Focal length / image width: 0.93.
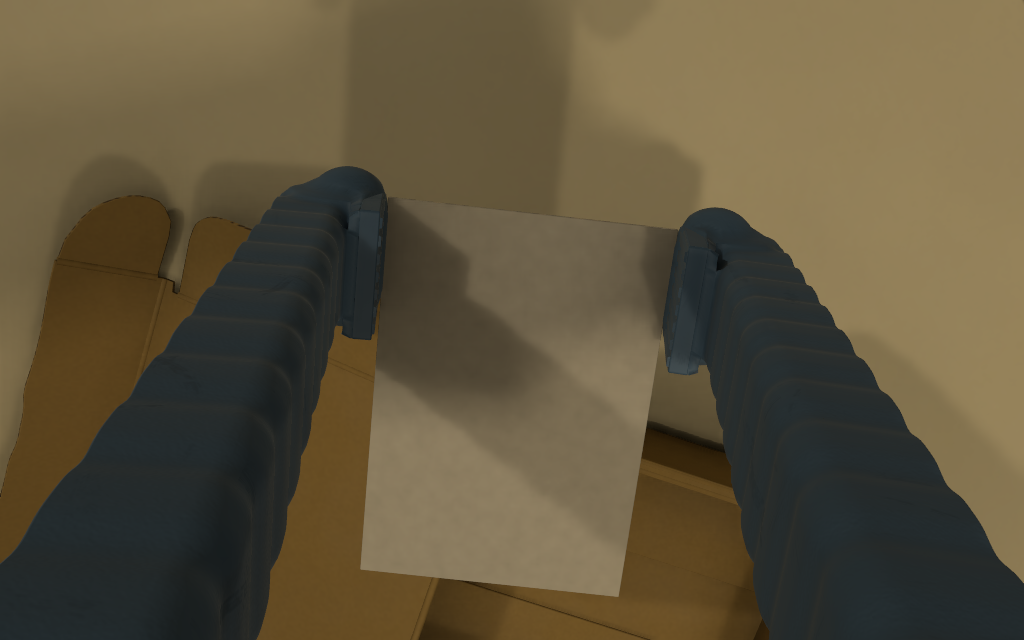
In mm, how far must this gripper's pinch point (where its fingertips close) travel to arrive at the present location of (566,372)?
37

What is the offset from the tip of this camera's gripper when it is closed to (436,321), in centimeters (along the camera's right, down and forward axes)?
(-2.9, 1.7, 0.3)

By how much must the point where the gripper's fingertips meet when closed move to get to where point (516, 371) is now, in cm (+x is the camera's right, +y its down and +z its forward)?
(-0.3, 3.3, 0.8)

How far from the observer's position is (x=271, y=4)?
412mm

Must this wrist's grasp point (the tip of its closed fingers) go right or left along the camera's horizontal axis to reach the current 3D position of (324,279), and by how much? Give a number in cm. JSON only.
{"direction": "left", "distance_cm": 4.7}

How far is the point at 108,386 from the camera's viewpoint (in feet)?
1.433

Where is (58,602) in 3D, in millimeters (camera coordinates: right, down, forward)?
(-41, 25, 87)

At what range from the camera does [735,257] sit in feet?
0.897

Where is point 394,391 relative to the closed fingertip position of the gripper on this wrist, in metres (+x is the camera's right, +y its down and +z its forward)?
(-0.043, 0.040, 0.010)

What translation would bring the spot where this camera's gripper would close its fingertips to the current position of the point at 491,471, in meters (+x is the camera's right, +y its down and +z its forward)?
(-0.012, 0.067, 0.018)

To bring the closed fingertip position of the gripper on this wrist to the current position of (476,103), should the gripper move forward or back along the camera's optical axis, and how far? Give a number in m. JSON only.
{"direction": "forward", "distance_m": 0.117}

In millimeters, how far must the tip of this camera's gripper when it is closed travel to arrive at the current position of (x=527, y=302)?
11

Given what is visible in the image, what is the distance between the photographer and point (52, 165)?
1.397 ft

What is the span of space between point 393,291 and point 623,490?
101 mm

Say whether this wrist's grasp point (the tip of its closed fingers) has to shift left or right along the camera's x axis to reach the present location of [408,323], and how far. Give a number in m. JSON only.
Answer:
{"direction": "left", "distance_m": 0.038}

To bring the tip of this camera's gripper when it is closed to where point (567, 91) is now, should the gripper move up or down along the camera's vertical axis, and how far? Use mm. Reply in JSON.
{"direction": "up", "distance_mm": 83}

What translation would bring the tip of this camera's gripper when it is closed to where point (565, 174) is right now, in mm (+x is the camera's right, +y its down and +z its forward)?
(19, -48, 123)

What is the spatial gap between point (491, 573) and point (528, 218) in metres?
0.124

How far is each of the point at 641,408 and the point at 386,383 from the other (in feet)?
0.274

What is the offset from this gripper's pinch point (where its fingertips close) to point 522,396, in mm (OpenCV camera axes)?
(-1, 42, 10)
